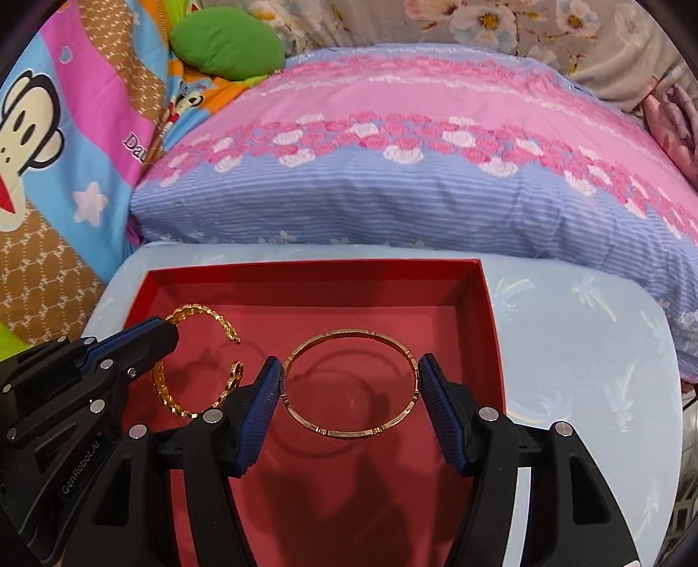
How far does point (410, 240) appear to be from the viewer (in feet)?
0.792

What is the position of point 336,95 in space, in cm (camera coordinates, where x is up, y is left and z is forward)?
(29.9, 2.0, 36.2)

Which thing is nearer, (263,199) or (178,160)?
(263,199)

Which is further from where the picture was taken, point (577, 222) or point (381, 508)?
point (577, 222)

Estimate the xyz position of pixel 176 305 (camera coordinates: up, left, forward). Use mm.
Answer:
(-18, 150, 205)

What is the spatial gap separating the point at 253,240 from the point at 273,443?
219mm

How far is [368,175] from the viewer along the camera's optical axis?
224 mm

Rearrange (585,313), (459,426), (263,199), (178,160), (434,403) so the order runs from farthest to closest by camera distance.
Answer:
(178,160) → (263,199) → (585,313) → (434,403) → (459,426)

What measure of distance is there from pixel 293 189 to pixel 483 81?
0.488m

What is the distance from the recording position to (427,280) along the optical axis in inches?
6.11

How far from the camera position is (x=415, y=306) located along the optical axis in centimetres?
17.7

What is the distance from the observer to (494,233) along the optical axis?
0.211 metres

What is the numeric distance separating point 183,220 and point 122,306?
13.0 cm

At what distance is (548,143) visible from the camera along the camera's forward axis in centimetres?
24.0

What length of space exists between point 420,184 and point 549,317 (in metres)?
0.147

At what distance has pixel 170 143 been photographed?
369 millimetres

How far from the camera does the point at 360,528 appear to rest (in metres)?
0.105

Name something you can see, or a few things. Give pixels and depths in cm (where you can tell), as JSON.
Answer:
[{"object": "pale blue counter", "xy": [592, 350]}, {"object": "red box", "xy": [489, 315], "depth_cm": 12.2}, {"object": "thin round bangle", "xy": [349, 381]}]
